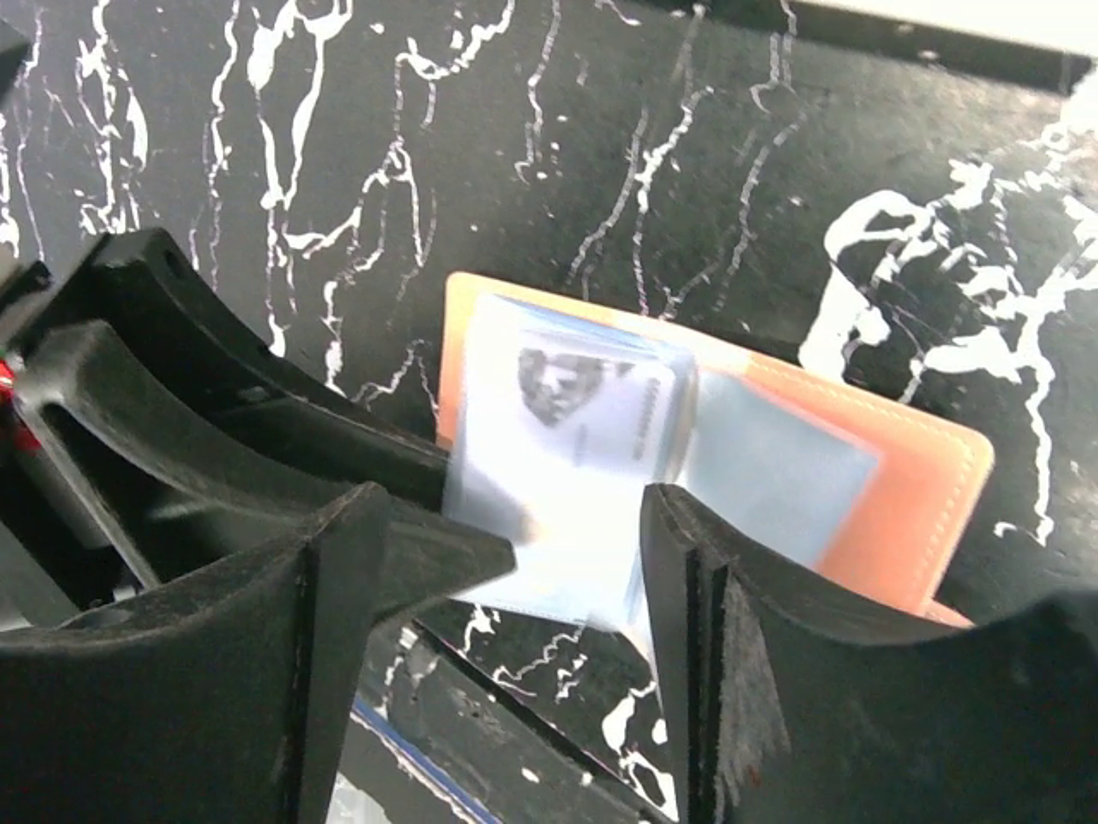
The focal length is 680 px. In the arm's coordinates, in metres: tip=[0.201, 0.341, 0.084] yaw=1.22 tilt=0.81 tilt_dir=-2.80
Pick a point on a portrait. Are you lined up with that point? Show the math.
Portrait: pixel (573, 404)
Spot straight below the gripper: (604, 442)
Offset right in the image ≈ -0.008 m
Offset up in the image ≈ 0.010 m
Image right, in the arm's axes = (cos(yaw), sin(yaw)) = (cos(1.22), sin(1.22)) = (0.344, 0.939)
Image up, in the arm's axes = (-sin(yaw), cos(yaw)) = (-0.939, 0.344)
Move = offset right * image right + offset up * image up = -0.008 * (0.344, 0.939) + 0.010 * (-0.939, 0.344) = (-0.012, -0.004) m
Goal = tip + move = (0.201, 0.341) + (-0.012, -0.004) = (0.189, 0.337) m
Length of the move = sqrt((-0.012)^2 + (-0.004)^2) = 0.013 m
Lined up (within 0.02 m)? 0.013 < 0.02, so yes
